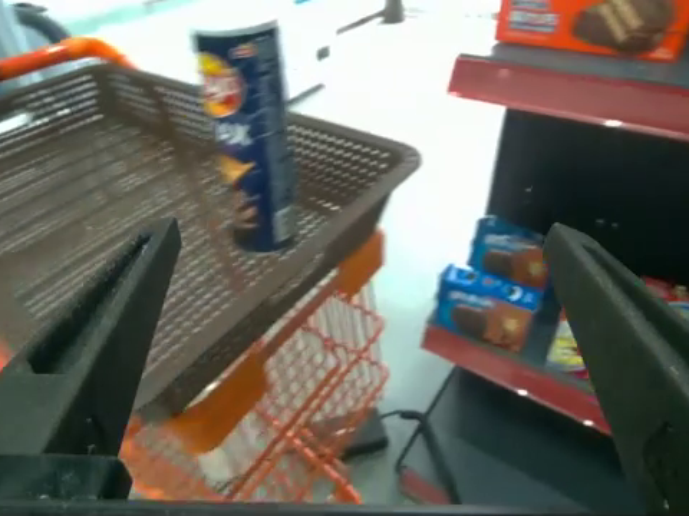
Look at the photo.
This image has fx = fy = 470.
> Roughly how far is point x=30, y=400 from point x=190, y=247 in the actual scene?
401 mm
